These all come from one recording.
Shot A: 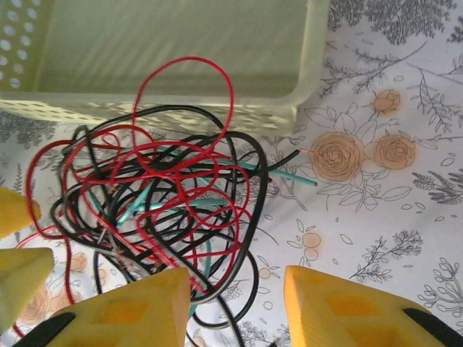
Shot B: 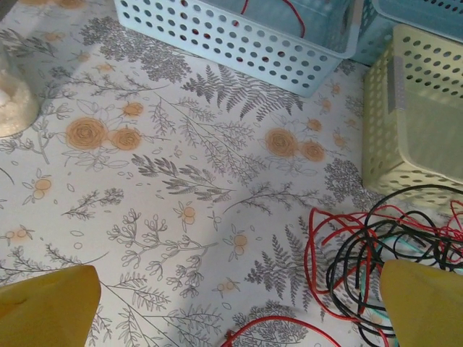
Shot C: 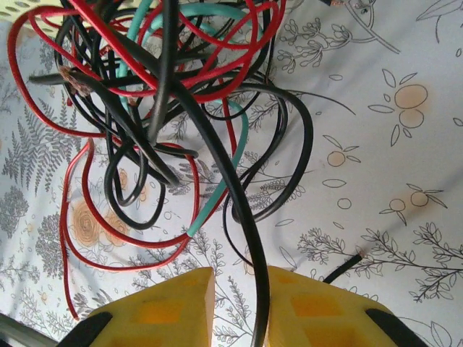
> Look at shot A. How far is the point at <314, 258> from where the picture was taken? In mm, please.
204 mm, roughly.
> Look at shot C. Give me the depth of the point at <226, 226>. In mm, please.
About 173 mm.
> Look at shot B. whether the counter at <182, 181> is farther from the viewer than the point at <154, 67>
No.
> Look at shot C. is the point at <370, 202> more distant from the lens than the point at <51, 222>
No.
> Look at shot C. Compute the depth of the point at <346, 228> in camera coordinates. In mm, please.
The camera is 139 mm from the point at <346, 228>.
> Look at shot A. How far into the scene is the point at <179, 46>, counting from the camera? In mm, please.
About 256 mm.
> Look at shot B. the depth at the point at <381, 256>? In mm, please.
Roughly 304 mm from the viewpoint.
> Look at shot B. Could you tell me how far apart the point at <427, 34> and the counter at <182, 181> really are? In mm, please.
Approximately 354 mm.
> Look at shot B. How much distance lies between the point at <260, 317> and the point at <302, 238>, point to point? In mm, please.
Straight line: 87 mm.
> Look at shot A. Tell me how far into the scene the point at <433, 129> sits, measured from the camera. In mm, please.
201 mm from the camera.
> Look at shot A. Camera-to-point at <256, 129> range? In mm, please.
It's roughly 211 mm from the lens.
